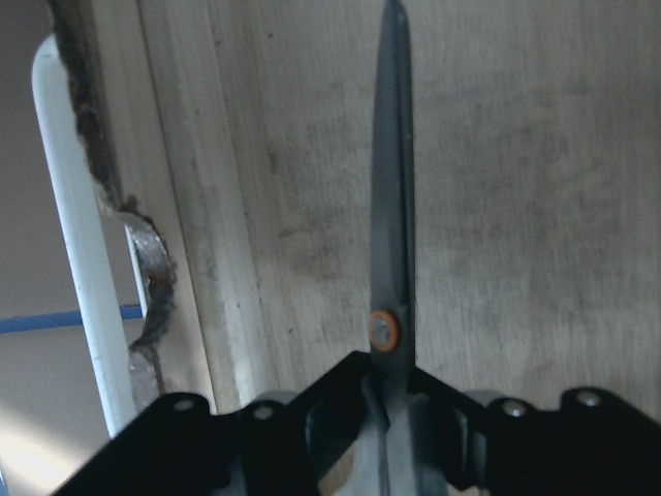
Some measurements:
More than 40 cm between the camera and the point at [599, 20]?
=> No.
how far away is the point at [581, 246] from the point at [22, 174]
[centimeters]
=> It's about 32 cm.
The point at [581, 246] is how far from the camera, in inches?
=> 7 in from the camera.
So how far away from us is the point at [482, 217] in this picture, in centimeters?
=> It's about 18 cm away.
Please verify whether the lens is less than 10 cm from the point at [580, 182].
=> No.
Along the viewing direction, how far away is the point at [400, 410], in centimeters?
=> It's roughly 12 cm from the lens.
